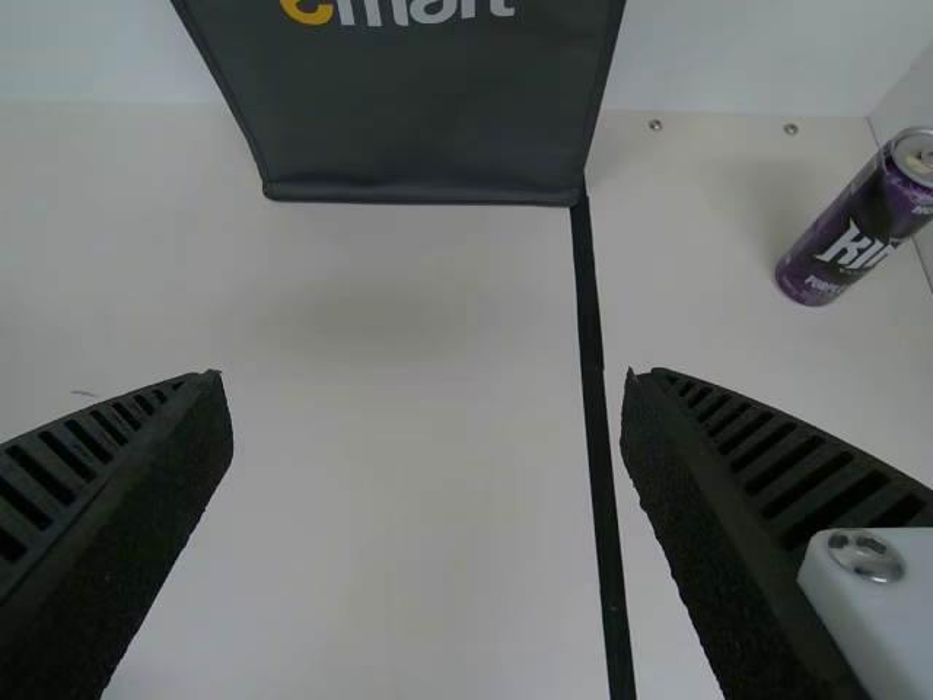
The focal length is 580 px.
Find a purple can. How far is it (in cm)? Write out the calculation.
Position in the image: (860, 226)
Opposite edges: (840, 192), (896, 248)
Size in pixels = √((896 − 840)² + (248 − 192)²) = 79 px
Real size ≈ 5.6 cm
Distance from the camera = focal length × real size ÷ size in pixels = 580 × 5.6 ÷ 79 = 41.1 cm
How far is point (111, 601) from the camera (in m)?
0.074
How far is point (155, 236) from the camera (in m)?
0.518
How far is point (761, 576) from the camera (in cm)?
6.5
